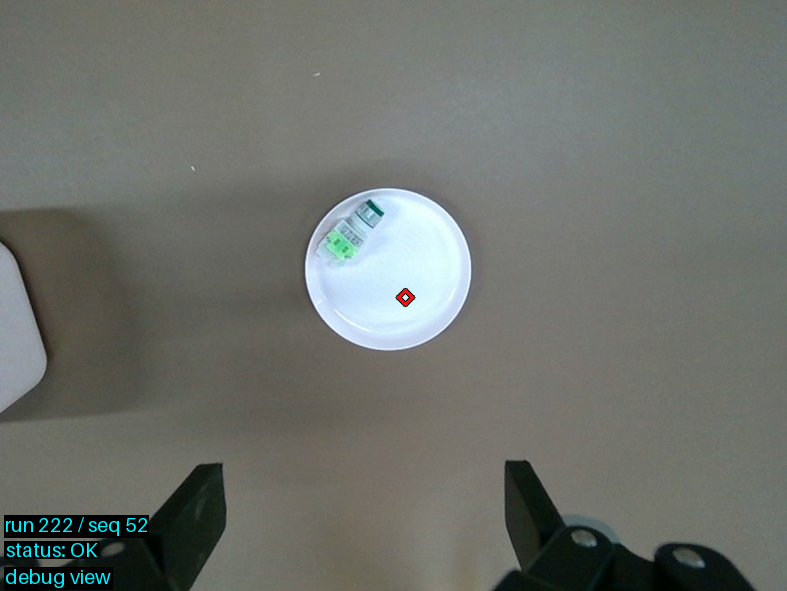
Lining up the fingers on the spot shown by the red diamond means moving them 2.5 cm right and 1.4 cm up.
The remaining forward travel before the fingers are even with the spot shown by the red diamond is 39.5 cm.
